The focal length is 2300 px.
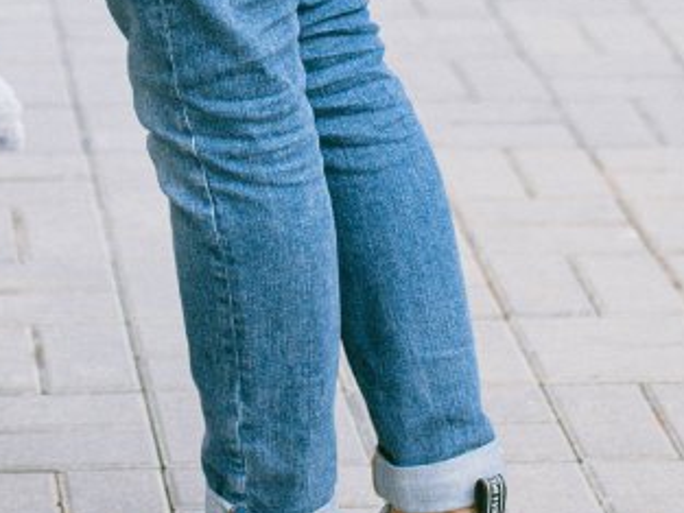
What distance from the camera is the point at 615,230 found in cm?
412

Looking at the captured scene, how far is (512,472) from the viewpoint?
333cm

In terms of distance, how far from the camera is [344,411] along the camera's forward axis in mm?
3468

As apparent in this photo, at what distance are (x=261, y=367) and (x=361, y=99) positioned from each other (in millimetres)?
336

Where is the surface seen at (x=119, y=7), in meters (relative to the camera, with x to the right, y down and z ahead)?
(-0.25, -0.28, 2.56)

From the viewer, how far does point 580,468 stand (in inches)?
132

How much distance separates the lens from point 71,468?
3270 mm

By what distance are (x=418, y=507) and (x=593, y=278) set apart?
1200 millimetres

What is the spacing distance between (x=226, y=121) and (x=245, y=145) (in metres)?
0.04

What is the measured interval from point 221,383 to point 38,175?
63.1 inches

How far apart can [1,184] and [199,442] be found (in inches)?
38.3

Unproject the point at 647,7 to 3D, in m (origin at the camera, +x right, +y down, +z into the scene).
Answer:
(0.67, -0.55, 5.11)

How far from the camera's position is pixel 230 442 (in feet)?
8.89

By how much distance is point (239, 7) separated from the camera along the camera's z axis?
98.3 inches

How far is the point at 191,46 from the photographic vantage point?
250 cm

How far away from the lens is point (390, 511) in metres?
2.88

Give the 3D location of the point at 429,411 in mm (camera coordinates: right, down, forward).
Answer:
(103, 185, 2774)
